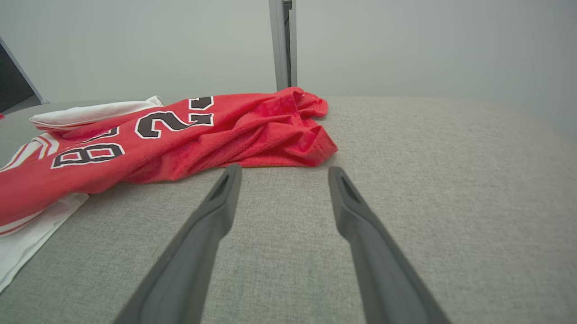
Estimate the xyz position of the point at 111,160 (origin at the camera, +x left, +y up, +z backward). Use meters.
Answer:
(0.150, -0.001, -0.186)

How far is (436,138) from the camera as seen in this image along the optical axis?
25.3 cm

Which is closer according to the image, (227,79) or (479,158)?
(479,158)

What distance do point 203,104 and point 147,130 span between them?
6.8cm

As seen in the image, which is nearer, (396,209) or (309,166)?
(396,209)

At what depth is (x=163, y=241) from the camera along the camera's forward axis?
0.542 feet

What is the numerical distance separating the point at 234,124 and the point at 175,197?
0.10 meters

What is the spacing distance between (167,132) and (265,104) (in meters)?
0.11

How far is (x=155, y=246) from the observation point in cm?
16.3

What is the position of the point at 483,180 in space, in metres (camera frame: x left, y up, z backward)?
(-0.180, -0.020, -0.197)

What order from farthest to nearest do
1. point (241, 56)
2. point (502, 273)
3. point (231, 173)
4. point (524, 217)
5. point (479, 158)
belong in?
1. point (241, 56)
2. point (479, 158)
3. point (524, 217)
4. point (502, 273)
5. point (231, 173)

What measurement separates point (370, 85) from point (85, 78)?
959 millimetres

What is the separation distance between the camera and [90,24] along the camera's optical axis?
631mm

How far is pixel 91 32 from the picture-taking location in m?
0.64

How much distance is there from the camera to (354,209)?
0.08m

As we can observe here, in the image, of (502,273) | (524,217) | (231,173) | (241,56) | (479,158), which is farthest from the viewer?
(241,56)

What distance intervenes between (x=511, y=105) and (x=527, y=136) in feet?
0.36

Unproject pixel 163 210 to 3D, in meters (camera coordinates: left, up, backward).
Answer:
(0.105, -0.044, -0.187)

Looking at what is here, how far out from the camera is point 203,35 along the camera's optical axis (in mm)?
605

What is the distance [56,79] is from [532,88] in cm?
152.4

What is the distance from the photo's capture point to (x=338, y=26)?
1.796ft

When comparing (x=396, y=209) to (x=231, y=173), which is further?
(x=396, y=209)

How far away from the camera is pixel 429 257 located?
146 mm
